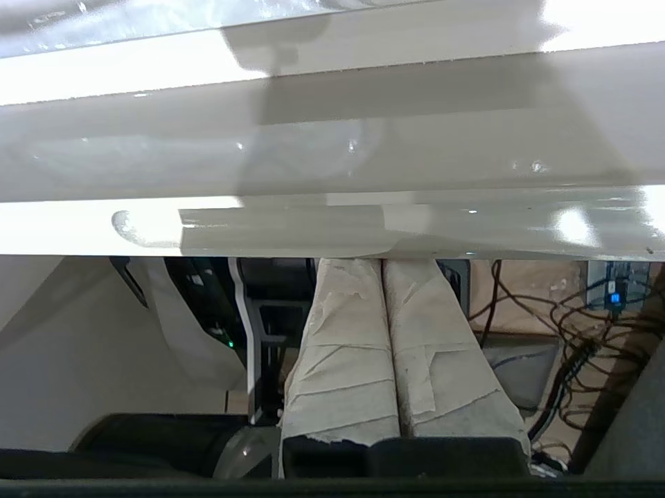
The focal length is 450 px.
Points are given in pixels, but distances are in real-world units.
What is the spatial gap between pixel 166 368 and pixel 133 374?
0.124m

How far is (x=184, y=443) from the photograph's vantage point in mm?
417

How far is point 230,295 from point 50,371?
16.95 inches

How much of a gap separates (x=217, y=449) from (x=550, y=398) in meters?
1.010

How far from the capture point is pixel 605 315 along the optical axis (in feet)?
2.945

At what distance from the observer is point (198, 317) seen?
786 mm

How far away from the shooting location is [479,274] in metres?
0.910

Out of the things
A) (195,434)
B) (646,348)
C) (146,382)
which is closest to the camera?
(195,434)

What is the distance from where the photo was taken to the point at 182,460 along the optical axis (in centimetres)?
39.9

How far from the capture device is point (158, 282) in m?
0.734

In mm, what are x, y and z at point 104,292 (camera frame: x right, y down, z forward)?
(-521, 99, 1017)

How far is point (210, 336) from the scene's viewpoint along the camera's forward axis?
816 mm

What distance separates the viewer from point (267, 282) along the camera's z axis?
0.733 m

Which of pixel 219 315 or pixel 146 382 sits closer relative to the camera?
pixel 219 315

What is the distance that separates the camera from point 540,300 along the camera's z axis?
920mm

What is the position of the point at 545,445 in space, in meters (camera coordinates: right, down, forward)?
(0.628, 0.581, 1.287)

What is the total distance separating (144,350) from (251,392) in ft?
1.518

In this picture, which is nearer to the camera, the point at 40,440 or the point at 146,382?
the point at 40,440

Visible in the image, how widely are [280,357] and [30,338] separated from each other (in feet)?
1.571

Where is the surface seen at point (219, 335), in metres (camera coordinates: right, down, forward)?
(-0.208, 0.159, 0.819)

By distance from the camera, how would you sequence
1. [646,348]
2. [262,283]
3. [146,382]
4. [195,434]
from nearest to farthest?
[195,434], [262,283], [646,348], [146,382]

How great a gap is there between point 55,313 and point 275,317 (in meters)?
0.475

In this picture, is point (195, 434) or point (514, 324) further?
point (514, 324)
